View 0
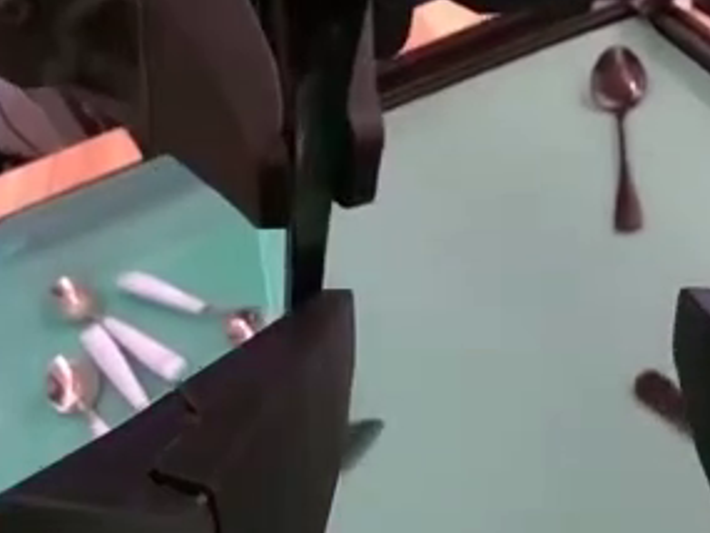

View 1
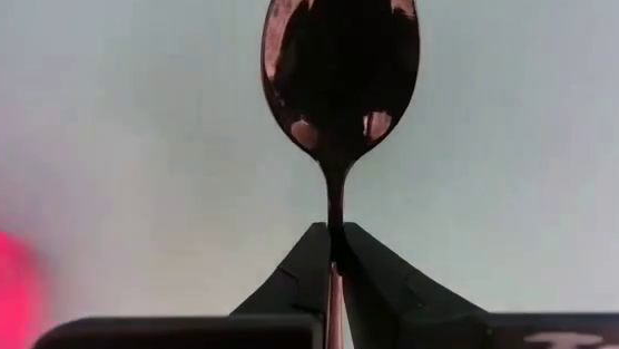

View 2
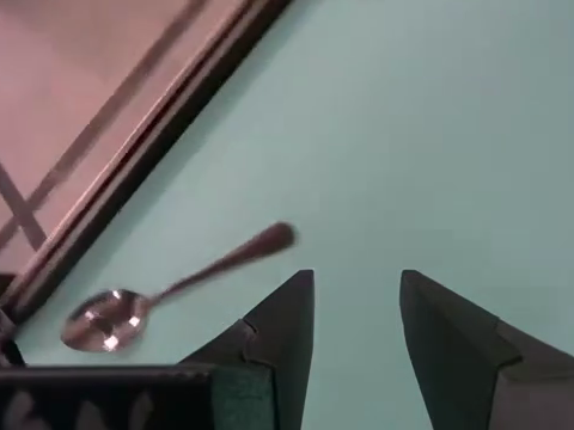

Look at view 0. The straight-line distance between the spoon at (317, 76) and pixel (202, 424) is 1.8 inches.
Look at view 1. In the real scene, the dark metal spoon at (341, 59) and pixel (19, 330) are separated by 6.8 inches, point to point.
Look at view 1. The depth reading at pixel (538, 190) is 4.9 inches.
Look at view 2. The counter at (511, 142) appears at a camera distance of 8.0 inches.
